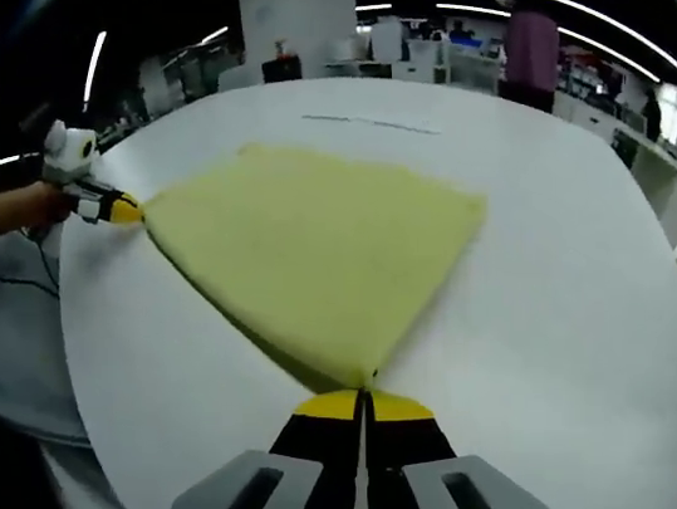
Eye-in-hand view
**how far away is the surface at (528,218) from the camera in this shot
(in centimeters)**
The surface at (528,218) sits about 22.3cm away.

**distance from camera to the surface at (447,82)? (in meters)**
Maybe 1.876m.

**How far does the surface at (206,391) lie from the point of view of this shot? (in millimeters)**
Maybe 137mm.

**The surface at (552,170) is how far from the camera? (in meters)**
0.299m or so.

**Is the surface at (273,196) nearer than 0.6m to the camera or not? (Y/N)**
Y

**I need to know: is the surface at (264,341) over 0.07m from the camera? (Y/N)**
Y

